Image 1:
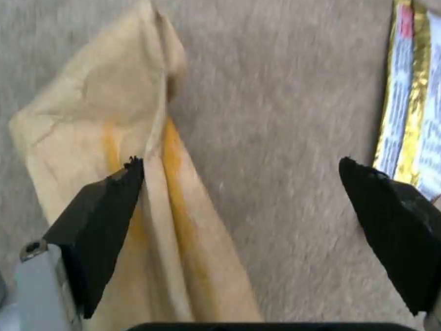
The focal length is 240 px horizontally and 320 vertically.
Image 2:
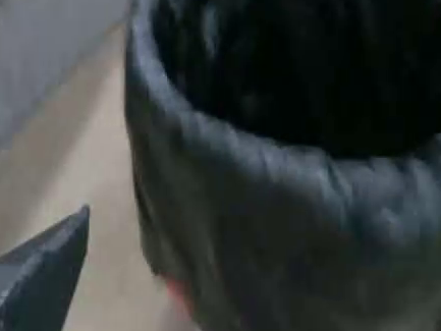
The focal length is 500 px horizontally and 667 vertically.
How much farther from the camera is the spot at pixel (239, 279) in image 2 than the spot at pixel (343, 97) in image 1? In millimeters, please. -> 61 millimetres
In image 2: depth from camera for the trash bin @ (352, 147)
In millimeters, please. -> 466 millimetres
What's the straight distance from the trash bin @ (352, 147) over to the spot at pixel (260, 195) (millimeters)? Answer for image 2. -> 261 millimetres
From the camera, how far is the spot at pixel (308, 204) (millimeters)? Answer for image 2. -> 215 millimetres
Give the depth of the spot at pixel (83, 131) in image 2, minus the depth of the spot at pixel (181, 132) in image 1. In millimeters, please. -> 557 millimetres
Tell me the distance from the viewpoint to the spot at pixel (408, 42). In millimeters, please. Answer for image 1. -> 227 millimetres
